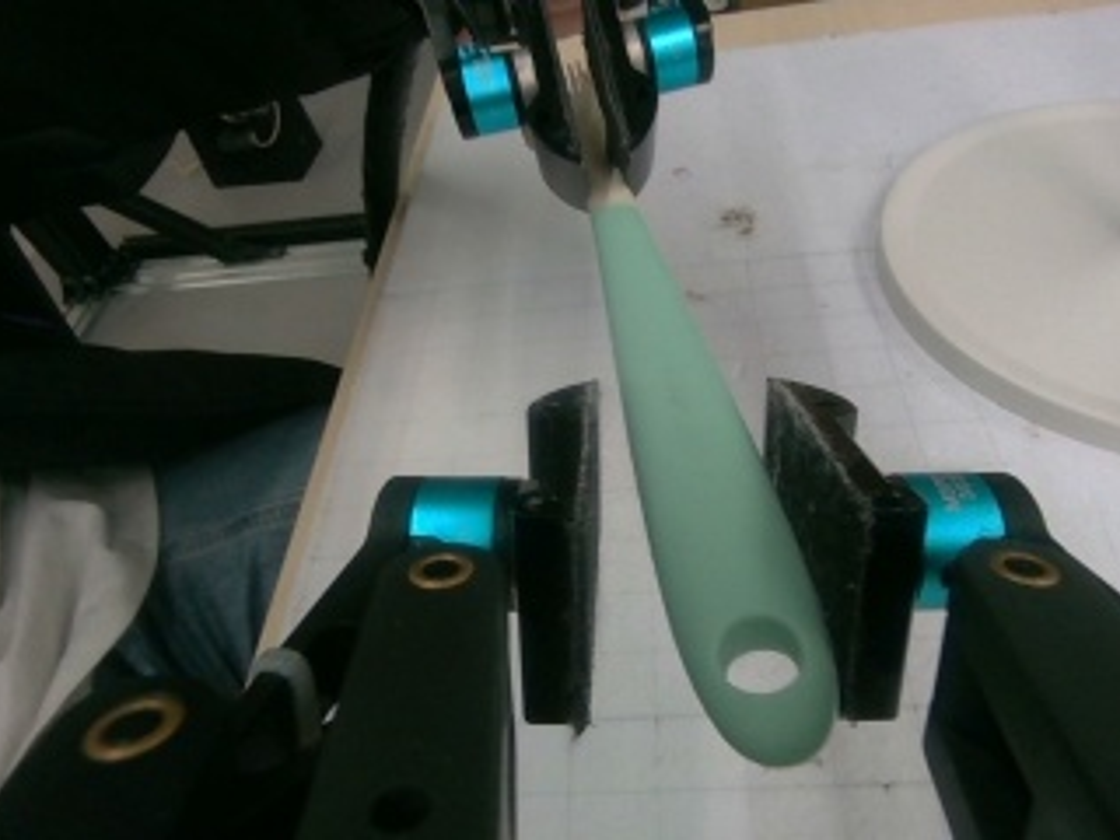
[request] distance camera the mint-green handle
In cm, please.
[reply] 8 cm.
